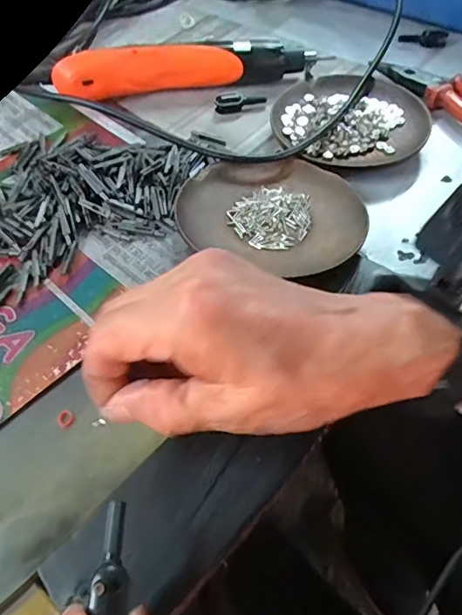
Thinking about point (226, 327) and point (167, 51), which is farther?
point (167, 51)

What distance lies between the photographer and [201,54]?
0.398 m

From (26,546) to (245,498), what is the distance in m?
0.094

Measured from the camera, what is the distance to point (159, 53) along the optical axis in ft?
1.307

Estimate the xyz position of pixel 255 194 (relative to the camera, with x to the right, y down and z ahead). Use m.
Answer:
(0.016, -0.075, 0.324)

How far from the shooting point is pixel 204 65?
0.403 metres

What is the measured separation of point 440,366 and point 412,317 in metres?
0.020

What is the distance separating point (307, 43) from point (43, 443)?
42.7 cm

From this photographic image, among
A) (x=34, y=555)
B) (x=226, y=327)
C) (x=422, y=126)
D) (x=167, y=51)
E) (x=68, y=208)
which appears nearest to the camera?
(x=226, y=327)

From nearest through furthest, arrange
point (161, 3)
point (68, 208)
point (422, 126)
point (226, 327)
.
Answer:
point (226, 327), point (68, 208), point (422, 126), point (161, 3)

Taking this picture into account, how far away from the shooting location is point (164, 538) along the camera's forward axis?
0.204 metres

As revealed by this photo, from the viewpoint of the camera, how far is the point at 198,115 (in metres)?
0.400

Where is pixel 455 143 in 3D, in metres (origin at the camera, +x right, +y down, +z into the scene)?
(0.171, -0.125, 0.373)

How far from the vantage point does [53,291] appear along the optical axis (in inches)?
11.62

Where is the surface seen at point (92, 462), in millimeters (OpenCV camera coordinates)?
(-65, 73, 231)

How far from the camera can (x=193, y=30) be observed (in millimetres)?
494

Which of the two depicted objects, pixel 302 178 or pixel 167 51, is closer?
pixel 302 178

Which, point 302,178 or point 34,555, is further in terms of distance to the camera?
point 302,178

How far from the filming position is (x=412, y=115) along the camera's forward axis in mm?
370

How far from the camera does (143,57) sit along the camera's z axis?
39.8 cm

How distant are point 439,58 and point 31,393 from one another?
450 millimetres

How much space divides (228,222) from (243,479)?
158mm

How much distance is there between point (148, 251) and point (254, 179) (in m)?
0.089
